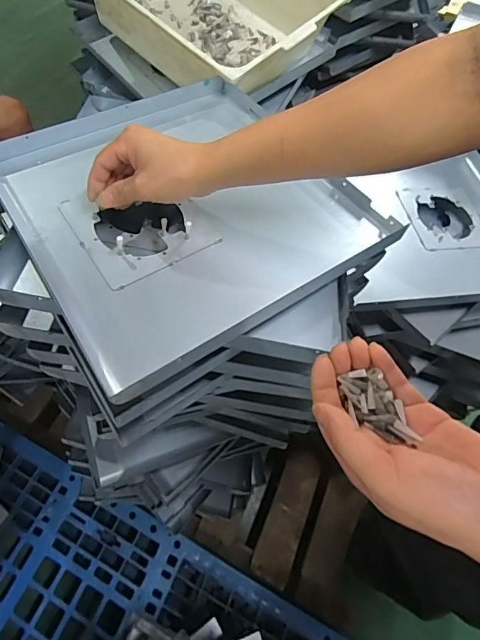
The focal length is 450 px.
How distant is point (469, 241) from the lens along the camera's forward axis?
2.548 ft

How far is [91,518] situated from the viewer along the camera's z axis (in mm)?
963

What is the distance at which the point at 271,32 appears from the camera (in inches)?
28.63

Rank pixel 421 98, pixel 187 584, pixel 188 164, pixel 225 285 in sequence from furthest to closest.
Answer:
pixel 187 584 > pixel 225 285 > pixel 188 164 > pixel 421 98

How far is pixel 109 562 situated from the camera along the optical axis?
3.114 ft

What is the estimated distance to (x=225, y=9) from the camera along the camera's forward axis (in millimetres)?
728

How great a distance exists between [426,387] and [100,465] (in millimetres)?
533

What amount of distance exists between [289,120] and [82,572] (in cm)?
91.5

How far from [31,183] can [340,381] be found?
0.372m

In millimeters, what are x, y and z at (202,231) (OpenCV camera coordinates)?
(-42, -98, 460)

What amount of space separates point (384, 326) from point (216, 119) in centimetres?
40.0

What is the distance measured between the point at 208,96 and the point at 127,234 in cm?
25.4

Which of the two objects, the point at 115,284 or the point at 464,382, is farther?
the point at 464,382

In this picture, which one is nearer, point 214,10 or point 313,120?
point 313,120

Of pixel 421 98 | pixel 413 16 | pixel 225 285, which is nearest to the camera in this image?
pixel 421 98

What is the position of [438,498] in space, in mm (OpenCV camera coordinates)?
(106, 91, 286)

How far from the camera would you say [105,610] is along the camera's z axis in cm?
91.8

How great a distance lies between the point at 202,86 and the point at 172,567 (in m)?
0.865

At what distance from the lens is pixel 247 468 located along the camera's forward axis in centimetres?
86.9

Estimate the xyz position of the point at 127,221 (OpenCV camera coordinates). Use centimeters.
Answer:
(-12.8, -11.4, 48.1)

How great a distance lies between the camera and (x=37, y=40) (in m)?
1.723

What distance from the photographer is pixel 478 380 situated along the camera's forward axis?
2.650 ft
